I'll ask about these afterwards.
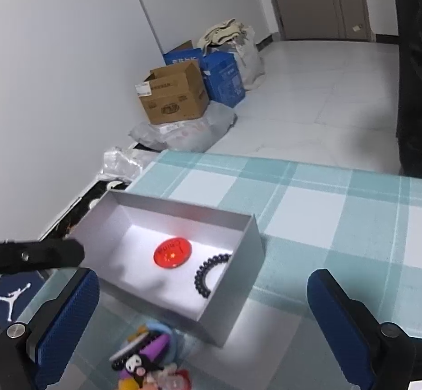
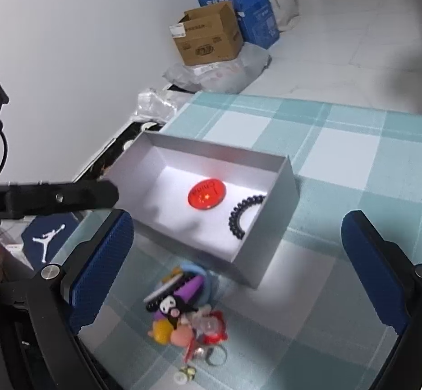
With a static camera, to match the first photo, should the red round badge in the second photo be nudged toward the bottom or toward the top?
toward the bottom
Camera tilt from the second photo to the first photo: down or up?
up
